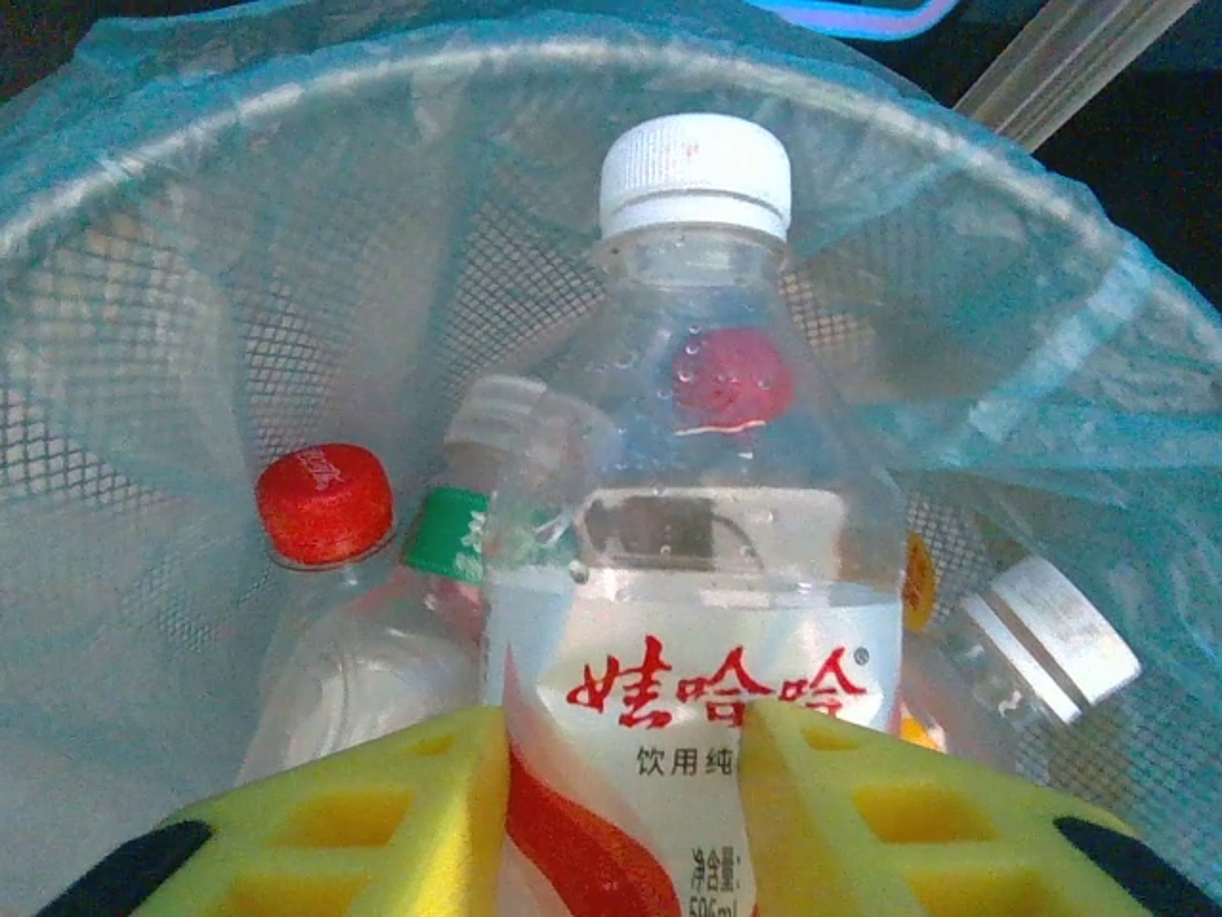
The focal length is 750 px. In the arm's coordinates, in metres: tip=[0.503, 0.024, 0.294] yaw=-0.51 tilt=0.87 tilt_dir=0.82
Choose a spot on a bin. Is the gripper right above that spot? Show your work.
Bin: at (287, 115)
Where the gripper would land: (625, 744)
Error right in the picture ≈ -0.052 m
Error up in the picture ≈ 0.084 m
Picture right, in the arm's axes = (cos(yaw), sin(yaw)) = (cos(-0.51), sin(-0.51)) = (0.873, -0.488)
Picture up, in the arm's axes = (-sin(yaw), cos(yaw)) = (0.488, 0.873)
Move = error right × picture right + error up × picture up = -0.052 × (0.873, -0.488) + 0.084 × (0.488, 0.873) = (-0.004, 0.099) m
Goal = tip + move = (0.503, 0.024) + (-0.004, 0.099) = (0.499, 0.123) m
Length of the move = √((-0.004)² + 0.099²) = 0.099 m
Lined up (within 0.02 m)? 0.099 ≥ 0.02, so no
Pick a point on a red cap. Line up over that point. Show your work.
Red cap: at (325, 503)
Where the gripper would land: (625, 744)
Error right in the picture ≈ -0.049 m
Error up in the picture ≈ 0.054 m
Picture right, in the arm's axes = (cos(yaw), sin(yaw)) = (cos(-0.51), sin(-0.51)) = (0.873, -0.488)
Picture up, in the arm's axes = (-sin(yaw), cos(yaw)) = (0.488, 0.873)
Move = error right × picture right + error up × picture up = -0.049 × (0.873, -0.488) + 0.054 × (0.488, 0.873) = (-0.016, 0.071) m
Goal = tip + move = (0.503, 0.024) + (-0.016, 0.071) = (0.487, 0.095) m
Length of the move = √((-0.016)² + 0.071²) = 0.073 m
Lined up before the move (within 0.02 m)? 0.073 ≥ 0.02, so no
